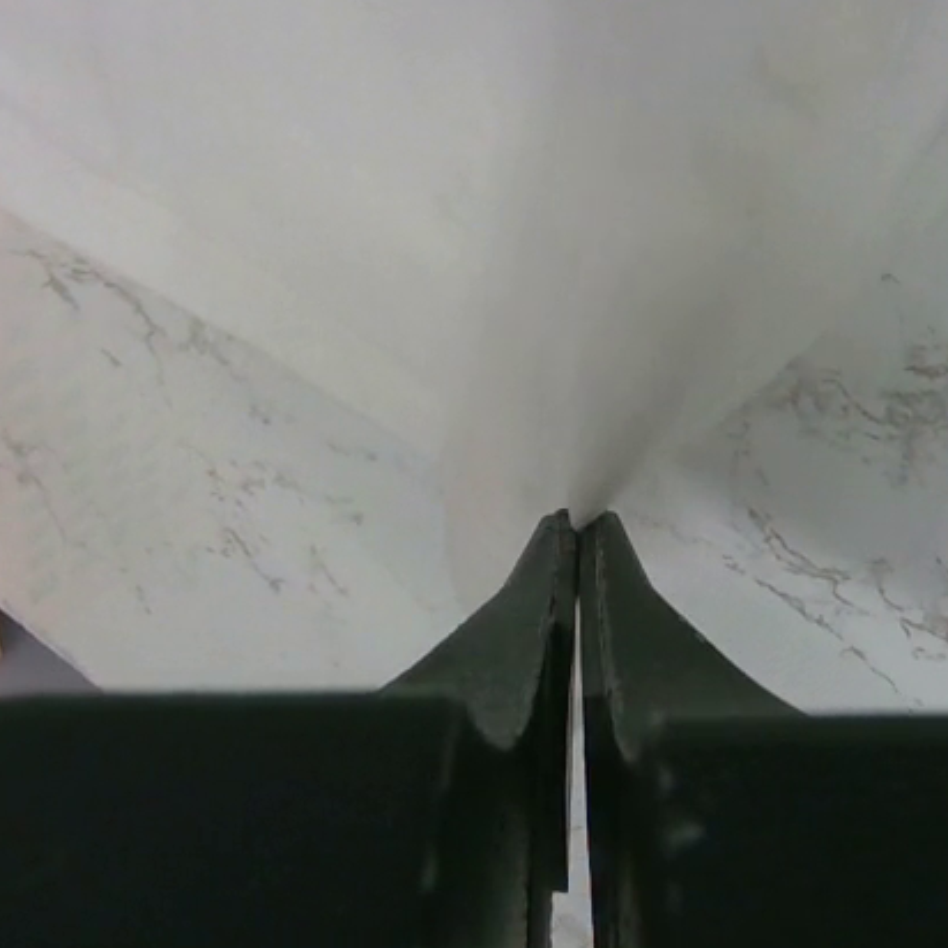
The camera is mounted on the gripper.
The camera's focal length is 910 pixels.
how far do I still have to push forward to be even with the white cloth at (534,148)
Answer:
About 4.7 centimeters.
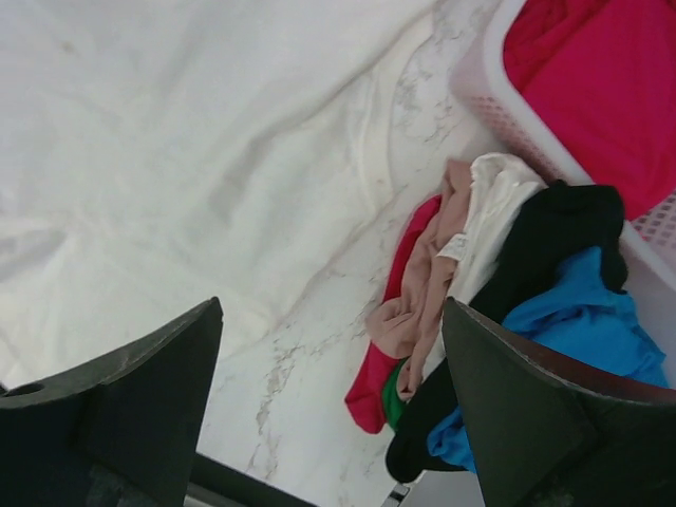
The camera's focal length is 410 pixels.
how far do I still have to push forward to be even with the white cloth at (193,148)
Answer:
About 19.3 centimeters.
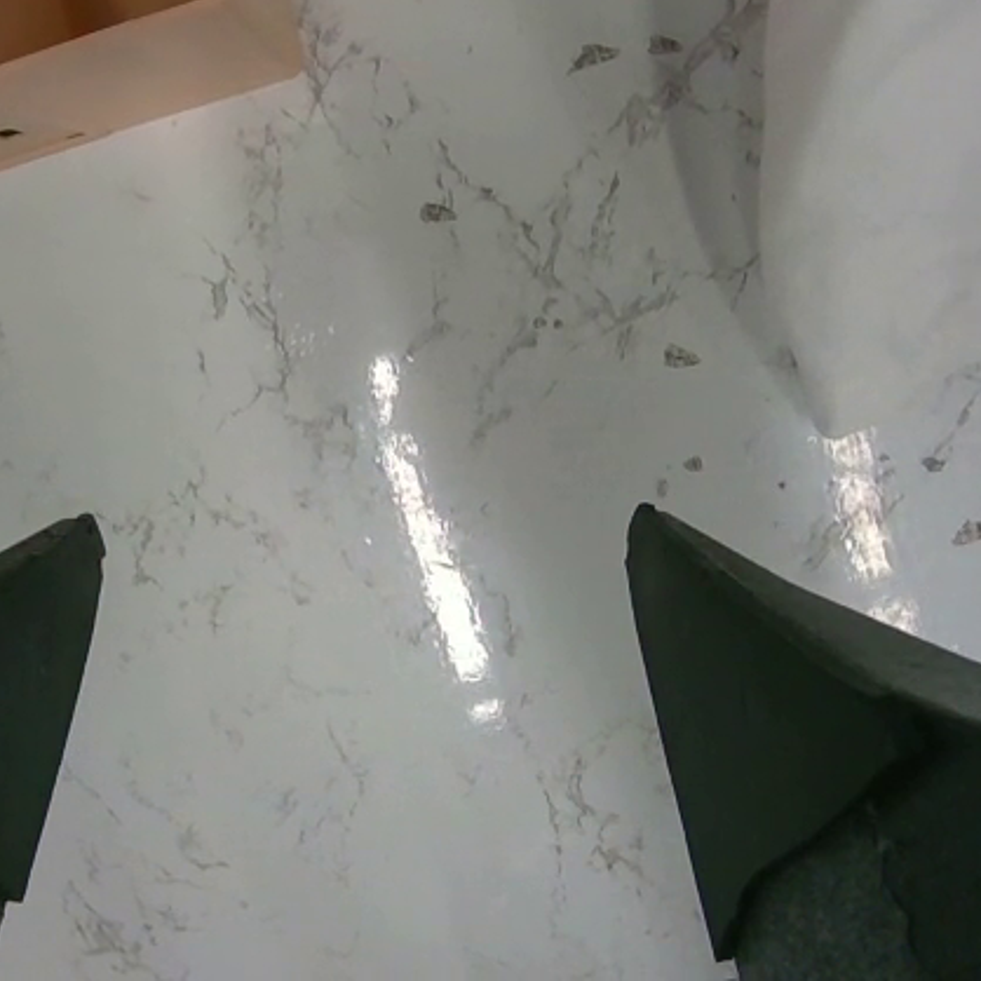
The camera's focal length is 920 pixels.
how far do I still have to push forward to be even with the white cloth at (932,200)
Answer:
About 10.2 centimeters.
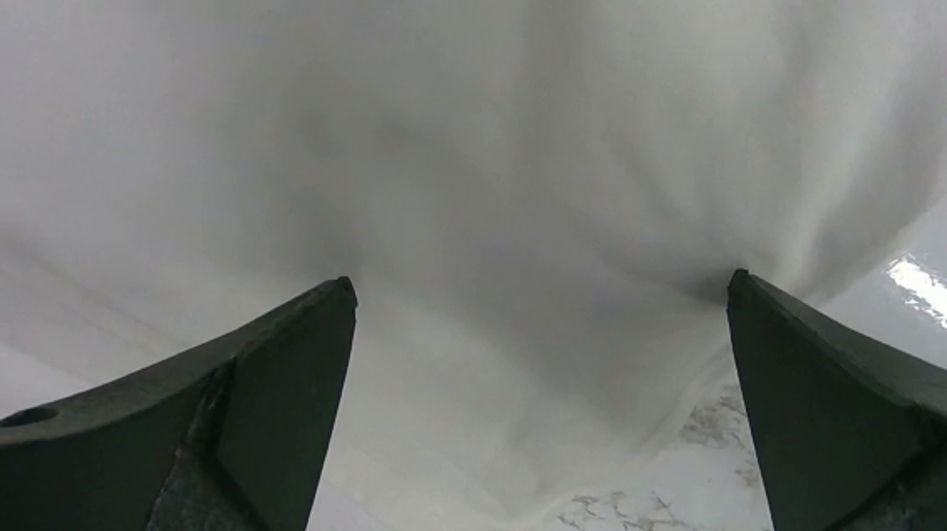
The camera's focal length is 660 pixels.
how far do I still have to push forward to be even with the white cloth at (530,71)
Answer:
About 2.4 centimeters.
